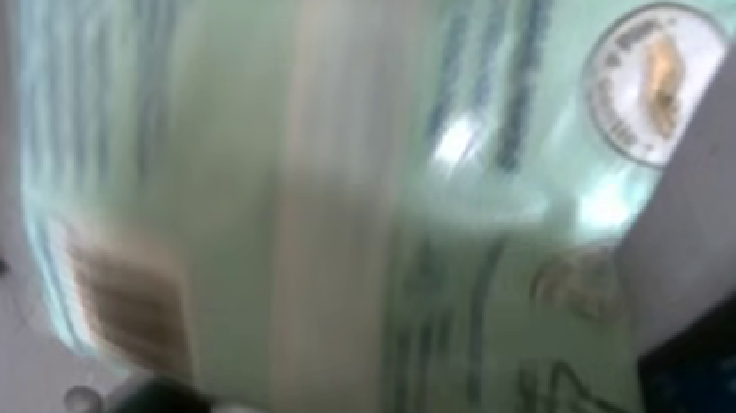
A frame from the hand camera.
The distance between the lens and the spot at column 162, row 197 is 10.4 cm.
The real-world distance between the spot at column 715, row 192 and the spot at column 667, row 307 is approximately 2.3 cm.
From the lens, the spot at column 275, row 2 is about 9.7 cm away.
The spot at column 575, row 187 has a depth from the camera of 9.8 cm.
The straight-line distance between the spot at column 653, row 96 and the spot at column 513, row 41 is 2.5 cm.
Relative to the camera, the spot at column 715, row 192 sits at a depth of 9.8 cm.
